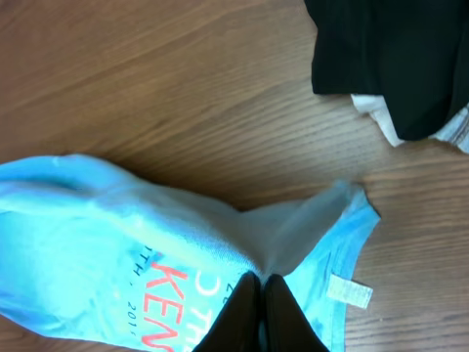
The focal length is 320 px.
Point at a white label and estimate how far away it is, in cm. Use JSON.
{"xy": [349, 292], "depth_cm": 36.1}
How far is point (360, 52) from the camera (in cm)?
26.7
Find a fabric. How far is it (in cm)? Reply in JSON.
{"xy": [106, 257], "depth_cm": 44.4}
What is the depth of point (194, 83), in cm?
40.4
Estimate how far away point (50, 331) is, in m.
0.499
